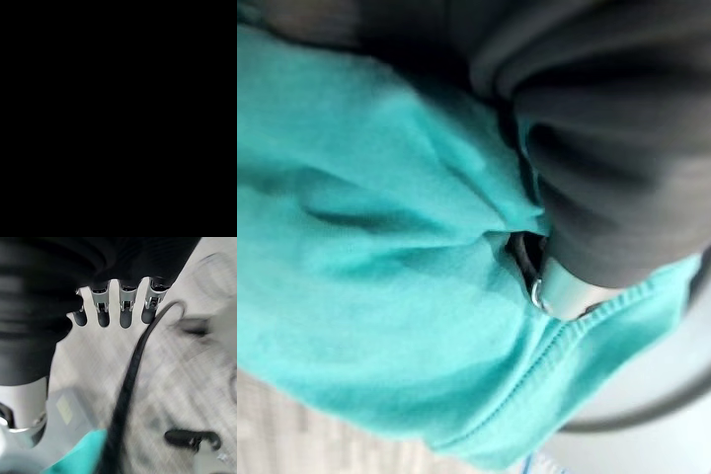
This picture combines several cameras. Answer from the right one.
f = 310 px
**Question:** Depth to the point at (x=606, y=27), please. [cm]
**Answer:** Around 4.4 cm

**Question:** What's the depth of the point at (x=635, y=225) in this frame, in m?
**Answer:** Around 0.063 m

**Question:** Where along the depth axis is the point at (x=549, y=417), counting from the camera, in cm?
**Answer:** Around 12.4 cm

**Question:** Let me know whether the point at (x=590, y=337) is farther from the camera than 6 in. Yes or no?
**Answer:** No

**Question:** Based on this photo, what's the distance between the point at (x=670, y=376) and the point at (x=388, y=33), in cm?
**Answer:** Around 22.3 cm

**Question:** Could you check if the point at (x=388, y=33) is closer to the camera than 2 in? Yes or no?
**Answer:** No

